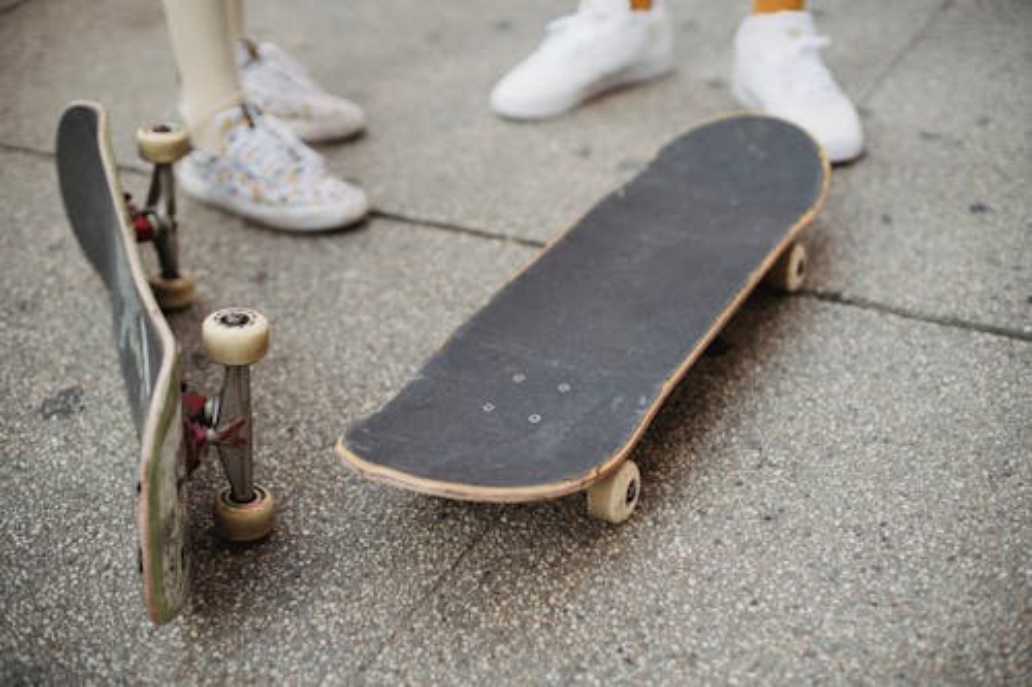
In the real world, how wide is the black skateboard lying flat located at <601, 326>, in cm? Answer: Around 19.3 cm, I'd say.
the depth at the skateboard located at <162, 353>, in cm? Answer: I'd say 139.2 cm.
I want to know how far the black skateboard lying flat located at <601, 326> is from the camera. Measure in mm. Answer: Its depth is about 1699 mm.
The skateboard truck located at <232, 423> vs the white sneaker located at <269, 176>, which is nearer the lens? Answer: The skateboard truck, by the look of it.
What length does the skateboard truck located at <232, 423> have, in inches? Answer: around 8.2 in
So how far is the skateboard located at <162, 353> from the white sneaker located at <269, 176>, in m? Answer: Around 0.678 m.
